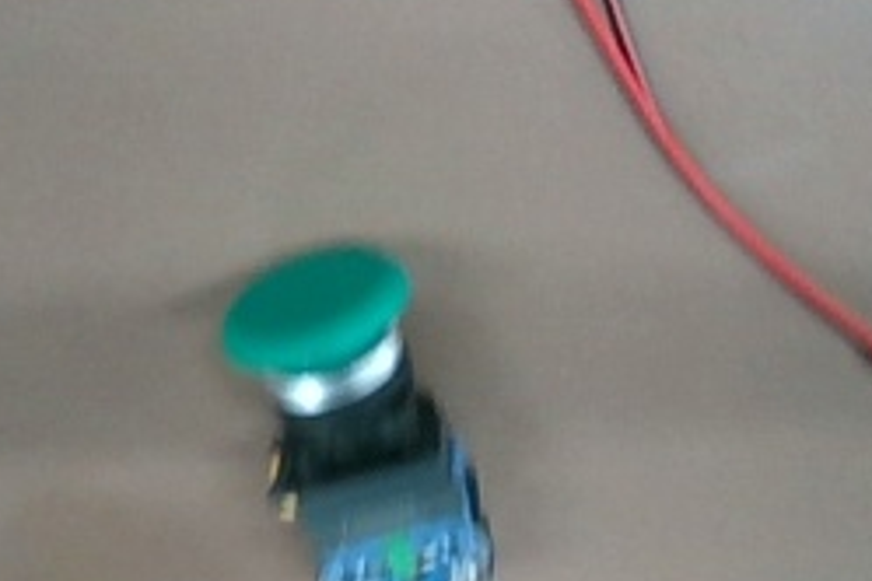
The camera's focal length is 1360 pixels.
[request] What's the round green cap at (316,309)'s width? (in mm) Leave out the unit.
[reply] 36
